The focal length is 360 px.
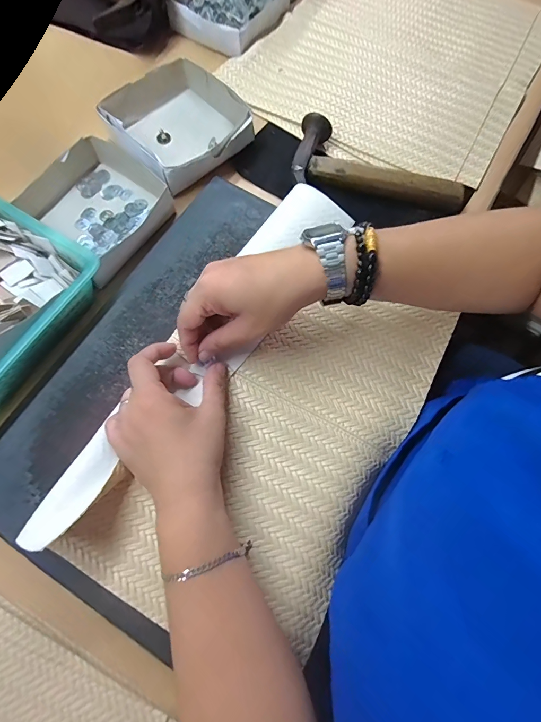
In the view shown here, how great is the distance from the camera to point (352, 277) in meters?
0.278

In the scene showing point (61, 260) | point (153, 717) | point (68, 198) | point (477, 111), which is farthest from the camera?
point (477, 111)

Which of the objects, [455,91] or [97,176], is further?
[455,91]

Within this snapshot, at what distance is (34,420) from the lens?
12.80 inches

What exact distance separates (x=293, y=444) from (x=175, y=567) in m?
0.131

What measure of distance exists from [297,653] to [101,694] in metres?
0.149

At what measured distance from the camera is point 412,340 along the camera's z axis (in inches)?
14.13

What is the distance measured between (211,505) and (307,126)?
0.433 meters

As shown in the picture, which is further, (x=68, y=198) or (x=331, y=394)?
(x=68, y=198)

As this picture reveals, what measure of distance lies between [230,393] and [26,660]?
255mm

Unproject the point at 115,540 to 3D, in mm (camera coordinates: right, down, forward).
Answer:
(-125, 145, 296)

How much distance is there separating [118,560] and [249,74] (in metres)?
0.583

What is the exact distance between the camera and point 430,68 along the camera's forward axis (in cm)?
49.3

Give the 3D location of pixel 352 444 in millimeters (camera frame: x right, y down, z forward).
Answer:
(72, 73, 320)

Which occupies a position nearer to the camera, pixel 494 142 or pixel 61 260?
pixel 61 260

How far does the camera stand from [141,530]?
0.981 ft

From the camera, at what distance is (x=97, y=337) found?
1.159ft

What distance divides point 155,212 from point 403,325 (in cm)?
29.4

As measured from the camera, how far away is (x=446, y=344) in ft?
1.171

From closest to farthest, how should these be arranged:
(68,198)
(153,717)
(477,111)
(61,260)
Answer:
(153,717) → (61,260) → (68,198) → (477,111)

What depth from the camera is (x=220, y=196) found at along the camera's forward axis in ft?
1.339

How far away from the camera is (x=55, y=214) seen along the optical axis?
0.423 meters

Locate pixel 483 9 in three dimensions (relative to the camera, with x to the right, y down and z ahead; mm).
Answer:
(315, -517, 538)
